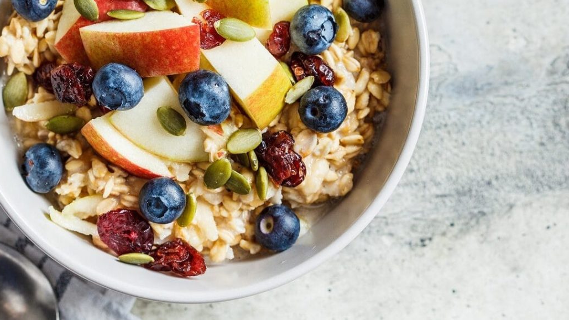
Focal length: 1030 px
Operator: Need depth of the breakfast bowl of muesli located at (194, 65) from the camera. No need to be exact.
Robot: around 29 cm
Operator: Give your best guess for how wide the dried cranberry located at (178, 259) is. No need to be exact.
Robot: around 1 cm
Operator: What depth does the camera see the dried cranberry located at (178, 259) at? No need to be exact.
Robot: around 31 cm
